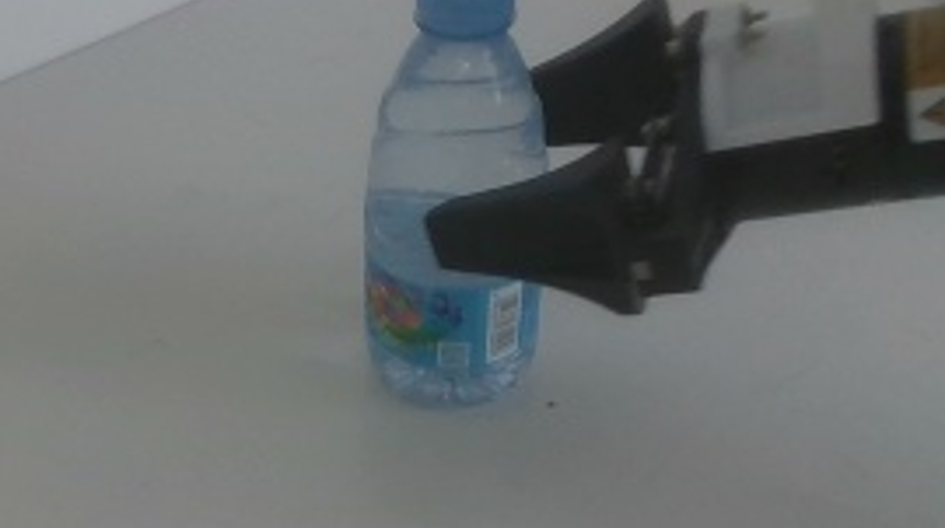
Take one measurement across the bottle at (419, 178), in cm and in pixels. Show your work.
Real size ≈ 4.8 cm
Opposite edges: (370, 176), (510, 182)
Size in the image = √((510 − 370)² + (182 − 176)²) = 140 px
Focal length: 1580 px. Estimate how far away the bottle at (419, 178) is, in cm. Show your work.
Distance from the camera = focal length × real size / size in the image = 1580 × 4.8 / 140 = 54.2 cm
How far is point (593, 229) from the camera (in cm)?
48.0
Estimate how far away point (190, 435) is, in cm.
57.9
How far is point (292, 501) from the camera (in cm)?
55.2
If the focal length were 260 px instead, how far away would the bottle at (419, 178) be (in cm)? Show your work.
Distance from the camera = focal length × real size / size in the image = 260 × 4.8 / 140 = 8.9 cm
